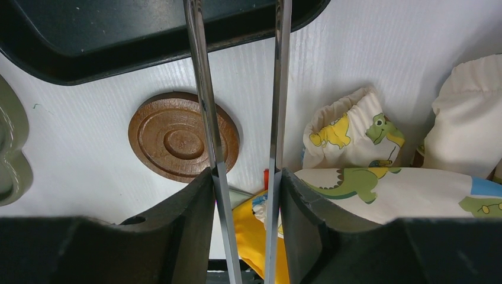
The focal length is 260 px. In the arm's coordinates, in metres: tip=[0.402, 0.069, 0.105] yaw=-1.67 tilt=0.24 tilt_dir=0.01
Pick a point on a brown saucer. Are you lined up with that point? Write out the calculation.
Brown saucer: pixel (166, 126)
Spot straight below the gripper: (251, 95)
Gap right in the image ≈ -0.080 m
Gap up in the image ≈ -0.030 m
Image right, in the arm's axes = (cos(yaw), sin(yaw)) = (cos(-1.67), sin(-1.67)) = (-0.099, -0.995)
Image up, in the arm's axes = (-sin(yaw), cos(yaw)) = (0.995, -0.099)
Move = gap right × image right + gap up × image up = -0.080 × (-0.099, -0.995) + (-0.030) × (0.995, -0.099) = (-0.022, 0.083) m
Goal = tip + move = (0.402, 0.069) + (-0.022, 0.083) = (0.380, 0.152) m
Length of the move = √((-0.022)² + 0.083²) = 0.086 m
Lined up (within 0.02 m)? 0.086 ≥ 0.02, so no
